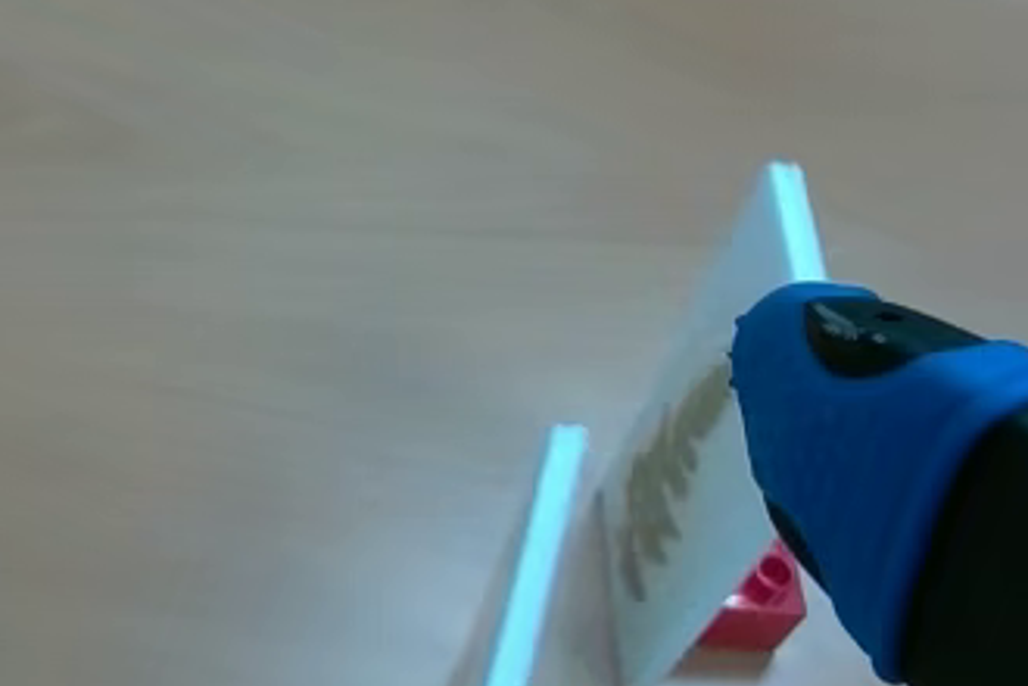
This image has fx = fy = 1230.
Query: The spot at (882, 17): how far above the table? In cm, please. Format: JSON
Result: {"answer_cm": 0.0}
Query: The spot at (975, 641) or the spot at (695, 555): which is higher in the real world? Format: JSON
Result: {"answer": "spot at (975, 641)"}
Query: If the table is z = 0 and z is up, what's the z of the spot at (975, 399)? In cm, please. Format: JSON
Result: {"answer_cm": 20.2}
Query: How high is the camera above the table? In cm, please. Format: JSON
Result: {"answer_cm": 27.2}
